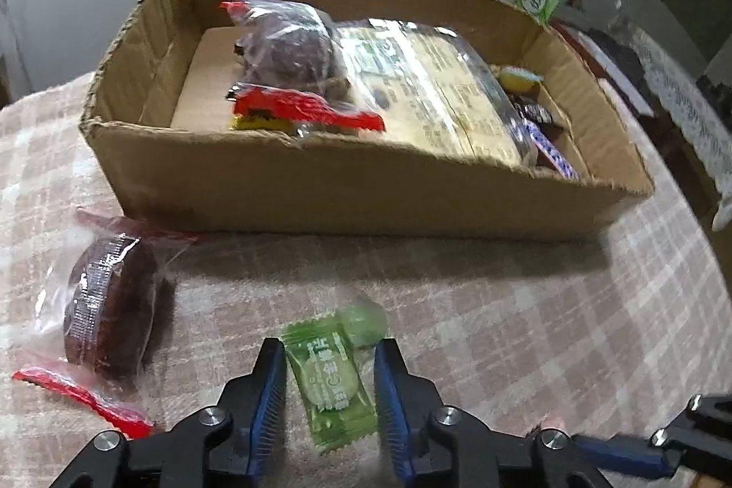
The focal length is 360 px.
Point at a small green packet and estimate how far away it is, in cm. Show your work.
Position in the image: (338, 407)
Edges: (299, 390), (359, 372)
Span in pixels = √((359 - 299)² + (390 - 372)²) = 63 px
Real span ≈ 2.2 cm
Distance from the camera = focal length · real span / span in pixels = 360 · 2.2 / 63 = 12.6 cm
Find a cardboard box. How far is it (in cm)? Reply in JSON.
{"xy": [242, 171], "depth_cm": 9.7}
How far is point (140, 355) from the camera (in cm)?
10.3
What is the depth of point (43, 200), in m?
0.13
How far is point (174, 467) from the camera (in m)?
0.06
